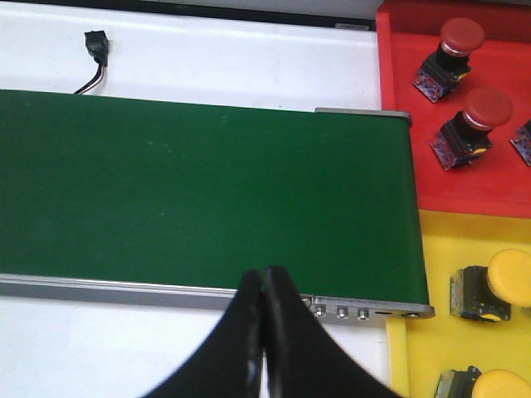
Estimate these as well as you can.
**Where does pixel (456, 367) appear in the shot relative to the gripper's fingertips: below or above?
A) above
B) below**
B

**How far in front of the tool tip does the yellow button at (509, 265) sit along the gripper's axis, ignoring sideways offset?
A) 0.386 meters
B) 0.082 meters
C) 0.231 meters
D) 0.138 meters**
D

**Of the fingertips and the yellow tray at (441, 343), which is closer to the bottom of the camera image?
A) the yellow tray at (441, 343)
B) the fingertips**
A

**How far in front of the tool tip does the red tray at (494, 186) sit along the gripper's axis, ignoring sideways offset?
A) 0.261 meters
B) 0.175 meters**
A

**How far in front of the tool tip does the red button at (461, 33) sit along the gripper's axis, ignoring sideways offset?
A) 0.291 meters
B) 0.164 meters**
A

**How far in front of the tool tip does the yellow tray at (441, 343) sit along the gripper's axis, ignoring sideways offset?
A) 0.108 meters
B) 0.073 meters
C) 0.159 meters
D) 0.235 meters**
C

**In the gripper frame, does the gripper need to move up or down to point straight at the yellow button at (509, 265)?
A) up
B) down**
B

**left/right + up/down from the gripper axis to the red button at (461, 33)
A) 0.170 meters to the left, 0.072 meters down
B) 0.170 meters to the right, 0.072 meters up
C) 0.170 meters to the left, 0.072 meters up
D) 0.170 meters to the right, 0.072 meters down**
B

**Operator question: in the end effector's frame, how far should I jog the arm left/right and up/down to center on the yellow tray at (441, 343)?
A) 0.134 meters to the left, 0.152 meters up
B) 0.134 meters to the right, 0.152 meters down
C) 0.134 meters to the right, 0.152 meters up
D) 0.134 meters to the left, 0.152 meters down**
B

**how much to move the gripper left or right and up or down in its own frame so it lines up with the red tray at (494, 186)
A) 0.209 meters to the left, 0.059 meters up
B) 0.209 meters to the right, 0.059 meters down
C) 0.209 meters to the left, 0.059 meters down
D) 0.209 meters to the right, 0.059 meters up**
B

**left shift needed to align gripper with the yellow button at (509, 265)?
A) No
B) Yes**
A

